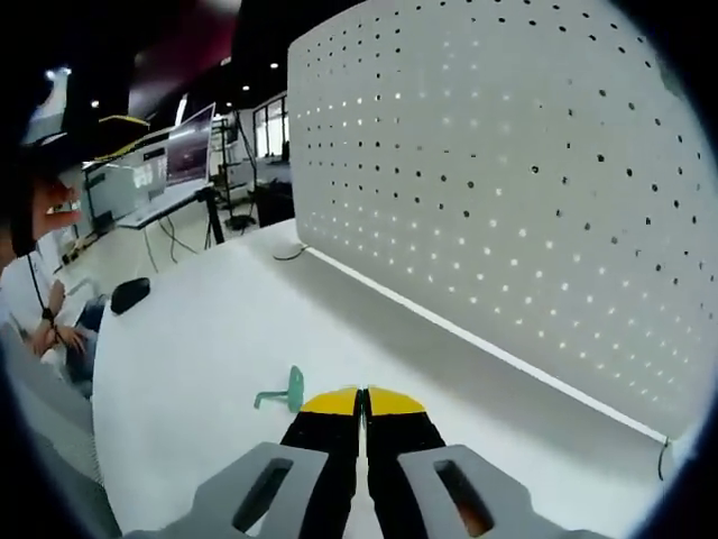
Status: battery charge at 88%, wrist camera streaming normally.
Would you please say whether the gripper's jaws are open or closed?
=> Almost fully closed.
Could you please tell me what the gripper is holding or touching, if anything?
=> The gripper does not appear to be holding anything.
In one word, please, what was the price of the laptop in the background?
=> Unknown
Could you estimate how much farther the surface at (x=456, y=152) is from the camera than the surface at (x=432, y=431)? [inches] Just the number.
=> 3.9
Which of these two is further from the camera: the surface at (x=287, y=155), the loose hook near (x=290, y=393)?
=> surface at (x=287, y=155)
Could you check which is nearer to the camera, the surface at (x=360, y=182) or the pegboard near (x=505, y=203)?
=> pegboard near (x=505, y=203)
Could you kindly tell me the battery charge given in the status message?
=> The battery charge is 88%.
